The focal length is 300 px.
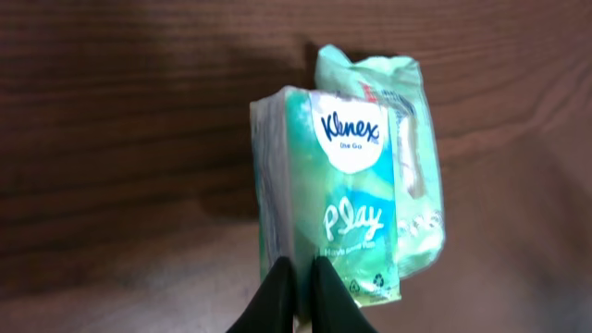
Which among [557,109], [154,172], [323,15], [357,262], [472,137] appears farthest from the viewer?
[557,109]

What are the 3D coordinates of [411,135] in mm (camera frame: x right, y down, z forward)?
(55, -15, 148)

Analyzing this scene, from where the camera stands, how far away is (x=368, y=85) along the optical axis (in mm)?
148

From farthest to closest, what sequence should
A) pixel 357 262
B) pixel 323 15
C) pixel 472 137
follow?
pixel 472 137
pixel 323 15
pixel 357 262

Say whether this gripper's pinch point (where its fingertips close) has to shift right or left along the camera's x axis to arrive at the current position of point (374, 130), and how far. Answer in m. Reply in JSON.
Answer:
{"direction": "right", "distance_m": 0.026}

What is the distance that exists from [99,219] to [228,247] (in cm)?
5.3

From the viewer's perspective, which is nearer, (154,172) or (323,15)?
(154,172)

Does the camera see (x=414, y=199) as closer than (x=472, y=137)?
Yes

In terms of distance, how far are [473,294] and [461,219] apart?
0.05 m

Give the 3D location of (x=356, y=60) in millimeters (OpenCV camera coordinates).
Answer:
(36, -66, 186)

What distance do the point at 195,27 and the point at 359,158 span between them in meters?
0.10

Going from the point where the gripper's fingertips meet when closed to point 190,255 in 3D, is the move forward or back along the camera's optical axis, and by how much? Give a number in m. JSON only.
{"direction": "forward", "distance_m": 0.036}

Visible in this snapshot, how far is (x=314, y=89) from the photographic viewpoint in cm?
16.9

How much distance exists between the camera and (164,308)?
125 mm

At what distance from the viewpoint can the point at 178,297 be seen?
5.02 inches

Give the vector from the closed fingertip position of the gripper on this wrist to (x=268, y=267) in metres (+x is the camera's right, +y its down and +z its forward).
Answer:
(-0.010, 0.002, 0.010)

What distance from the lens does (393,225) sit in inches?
4.19

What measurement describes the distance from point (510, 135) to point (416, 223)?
171mm

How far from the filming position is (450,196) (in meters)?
0.21

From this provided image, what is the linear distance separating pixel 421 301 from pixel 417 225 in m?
0.07

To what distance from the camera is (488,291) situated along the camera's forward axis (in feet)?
0.72

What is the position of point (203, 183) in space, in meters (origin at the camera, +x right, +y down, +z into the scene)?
(-0.044, 0.008, 0.138)

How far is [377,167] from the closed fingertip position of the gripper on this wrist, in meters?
0.04

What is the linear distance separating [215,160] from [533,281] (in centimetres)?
27.6

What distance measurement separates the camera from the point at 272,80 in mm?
159

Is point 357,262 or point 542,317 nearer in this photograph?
point 357,262

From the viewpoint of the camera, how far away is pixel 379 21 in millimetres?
197
